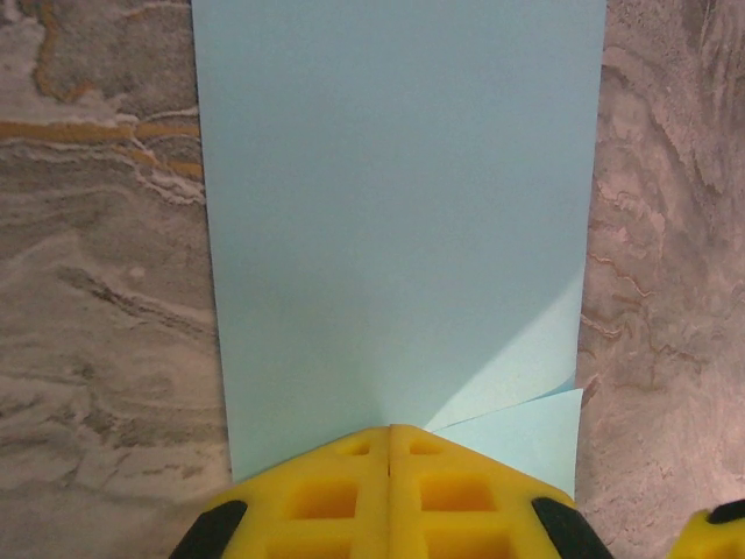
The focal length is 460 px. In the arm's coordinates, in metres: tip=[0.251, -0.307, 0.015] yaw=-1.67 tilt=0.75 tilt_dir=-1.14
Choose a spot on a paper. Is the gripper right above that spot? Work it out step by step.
Paper: at (399, 148)
Where the gripper would land: (378, 448)
Gap right in the picture ≈ 0.004 m
Gap up in the picture ≈ 0.061 m
Picture right, in the arm's axes = (cos(yaw), sin(yaw)) = (cos(-1.67), sin(-1.67)) = (-0.099, -0.995)
Picture up, in the arm's axes = (-sin(yaw), cos(yaw)) = (0.995, -0.099)
Move = gap right × picture right + gap up × picture up = 0.004 × (-0.099, -0.995) + 0.061 × (0.995, -0.099) = (0.060, -0.010) m
Target = tip + move = (0.251, -0.307) + (0.060, -0.010) = (0.311, -0.317) m
Distance to move = √(0.060² + (-0.010)²) = 0.061 m
Lined up (within 0.02 m)? 0.061 ≥ 0.02, so no
